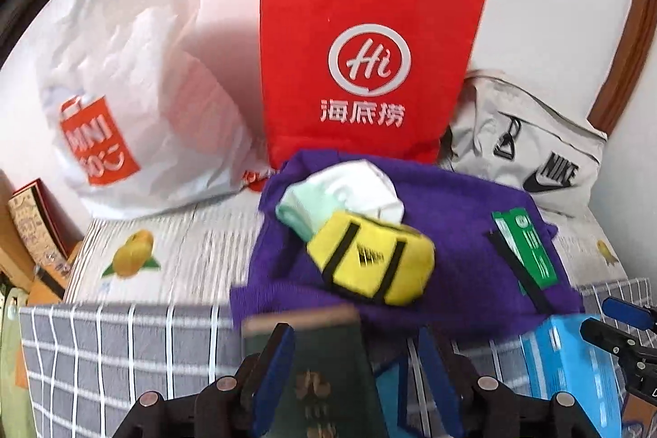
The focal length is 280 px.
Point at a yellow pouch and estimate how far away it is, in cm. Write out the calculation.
Location: (373, 260)
Endpoints: (307, 244), (430, 273)
Apparent span = √((430 − 307)² + (273 − 244)²) = 126 px
Physical span ≈ 10.9 cm
Depth = focal length × physical span ÷ apparent span = 280 × 10.9 ÷ 126 = 24.2 cm
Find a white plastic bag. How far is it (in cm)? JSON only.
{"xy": [152, 137], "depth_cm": 17.5}
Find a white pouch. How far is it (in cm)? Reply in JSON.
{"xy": [510, 137], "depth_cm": 31.7}
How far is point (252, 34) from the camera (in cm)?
26.1
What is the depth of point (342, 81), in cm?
25.1
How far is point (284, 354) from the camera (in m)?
0.101
